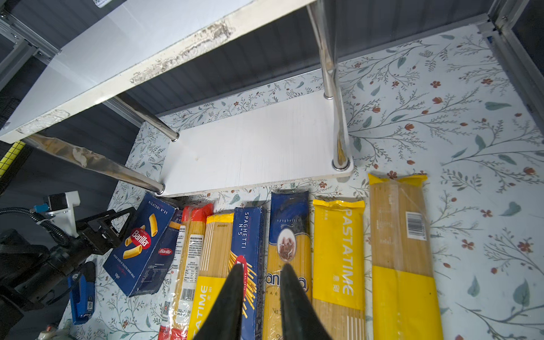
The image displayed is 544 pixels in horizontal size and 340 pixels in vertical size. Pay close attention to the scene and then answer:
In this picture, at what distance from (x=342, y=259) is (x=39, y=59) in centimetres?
101.9

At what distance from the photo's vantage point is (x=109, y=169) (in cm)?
41.1

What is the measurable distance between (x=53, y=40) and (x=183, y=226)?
711 millimetres

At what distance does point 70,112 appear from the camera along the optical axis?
0.731 ft

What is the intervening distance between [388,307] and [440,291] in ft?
0.27

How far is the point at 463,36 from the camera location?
0.41 metres

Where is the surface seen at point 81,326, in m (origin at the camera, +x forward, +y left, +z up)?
(0.522, 0.496, -0.416)

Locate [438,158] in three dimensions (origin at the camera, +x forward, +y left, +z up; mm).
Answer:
(343, -319, 12)

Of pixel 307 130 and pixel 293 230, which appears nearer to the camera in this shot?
pixel 293 230

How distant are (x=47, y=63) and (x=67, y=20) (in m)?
0.19

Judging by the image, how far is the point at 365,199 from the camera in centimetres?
36.8

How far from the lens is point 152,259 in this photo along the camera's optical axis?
43.8 centimetres

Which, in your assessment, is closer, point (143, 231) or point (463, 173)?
point (463, 173)

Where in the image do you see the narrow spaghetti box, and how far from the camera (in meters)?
(247, 233), 0.394 meters

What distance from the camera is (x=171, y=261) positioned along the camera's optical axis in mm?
481

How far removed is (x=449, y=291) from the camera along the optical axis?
0.895ft

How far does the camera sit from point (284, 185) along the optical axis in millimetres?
446

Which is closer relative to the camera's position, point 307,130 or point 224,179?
point 307,130
